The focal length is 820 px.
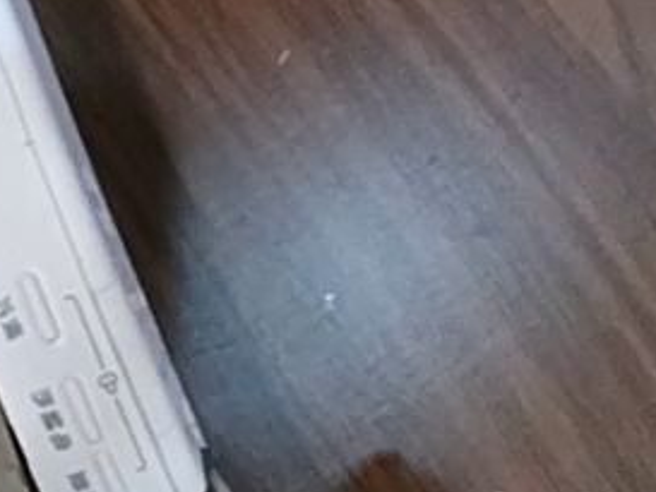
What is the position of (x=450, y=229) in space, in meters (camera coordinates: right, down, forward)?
(0.022, -0.003, 0.145)

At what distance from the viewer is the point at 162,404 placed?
11.1 cm

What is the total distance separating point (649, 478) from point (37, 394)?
117mm

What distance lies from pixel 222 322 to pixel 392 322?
3.0 cm

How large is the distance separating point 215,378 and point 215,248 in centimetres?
2.3

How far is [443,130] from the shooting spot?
0.476ft

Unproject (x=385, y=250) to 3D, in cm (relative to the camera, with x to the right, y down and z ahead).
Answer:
(1.0, 0.1, 14.4)

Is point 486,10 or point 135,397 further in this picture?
point 486,10

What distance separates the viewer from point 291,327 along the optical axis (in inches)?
5.58

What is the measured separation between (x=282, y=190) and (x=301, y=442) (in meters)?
0.045

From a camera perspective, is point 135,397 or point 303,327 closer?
point 135,397

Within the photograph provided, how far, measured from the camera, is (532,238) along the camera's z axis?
148mm

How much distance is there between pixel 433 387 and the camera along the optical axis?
0.145m

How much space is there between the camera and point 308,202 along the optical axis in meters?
0.142

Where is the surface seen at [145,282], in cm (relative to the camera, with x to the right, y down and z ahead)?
(-3.1, 0.6, 13.8)

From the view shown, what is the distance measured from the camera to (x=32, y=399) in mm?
108

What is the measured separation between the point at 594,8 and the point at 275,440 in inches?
3.97

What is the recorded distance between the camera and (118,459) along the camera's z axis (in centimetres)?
10.9

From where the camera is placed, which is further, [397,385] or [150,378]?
[397,385]

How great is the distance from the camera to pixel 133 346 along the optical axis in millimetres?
110

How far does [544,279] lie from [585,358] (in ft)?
0.058
